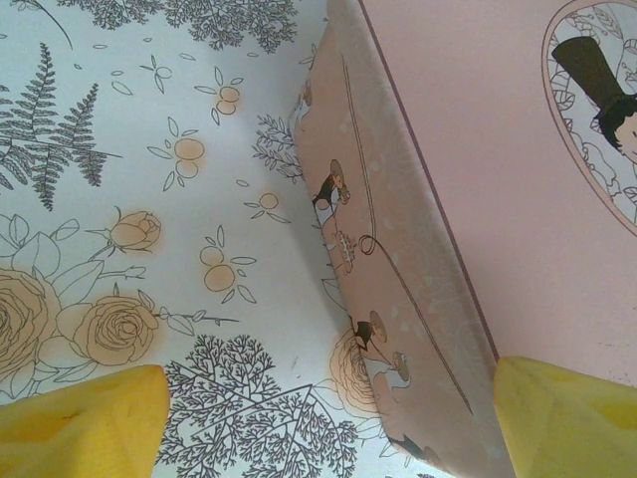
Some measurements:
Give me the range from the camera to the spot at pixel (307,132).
roughly 175 mm
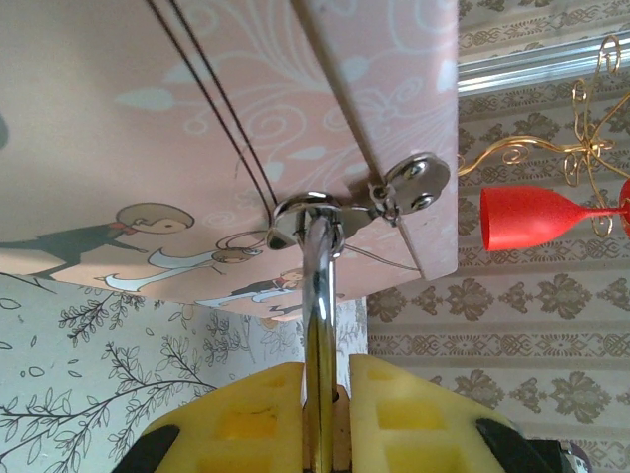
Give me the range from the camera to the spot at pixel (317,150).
roughly 69 mm
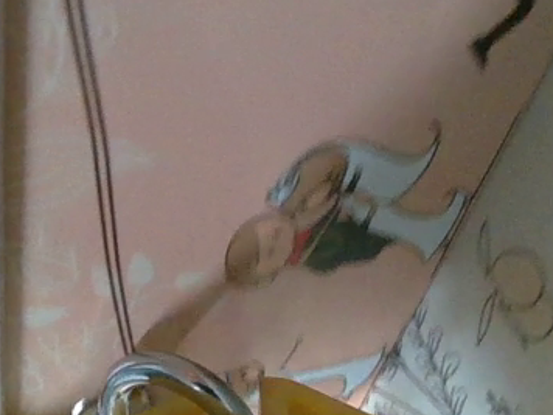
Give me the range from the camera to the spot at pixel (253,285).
roughly 92 mm
